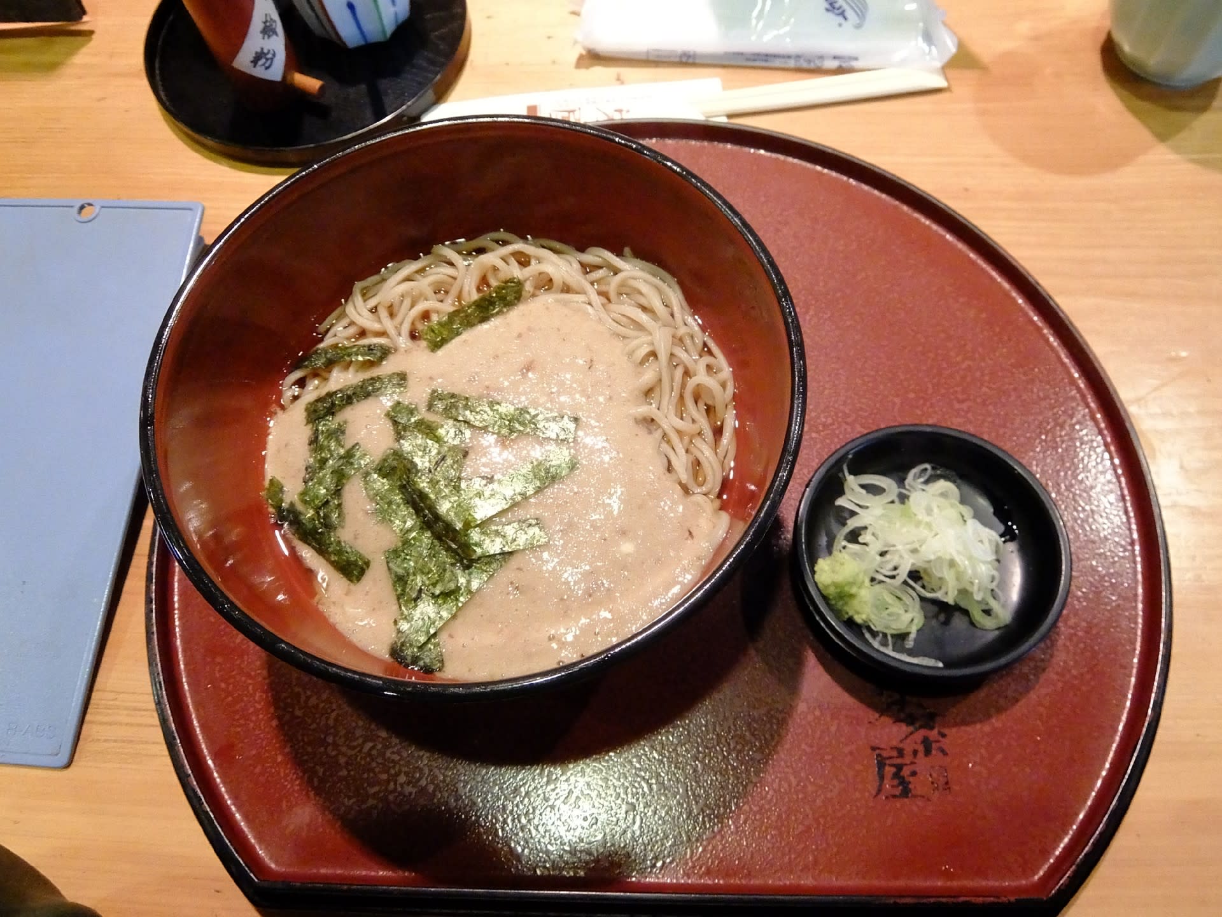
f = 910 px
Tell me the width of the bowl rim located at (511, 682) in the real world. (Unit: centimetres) About 17 centimetres.
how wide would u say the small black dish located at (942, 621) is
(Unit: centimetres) About 9 centimetres.
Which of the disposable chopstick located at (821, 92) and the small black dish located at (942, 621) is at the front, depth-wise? The small black dish.
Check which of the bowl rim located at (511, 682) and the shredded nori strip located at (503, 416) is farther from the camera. The shredded nori strip.
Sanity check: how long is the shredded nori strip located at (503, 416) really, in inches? About 2 inches.
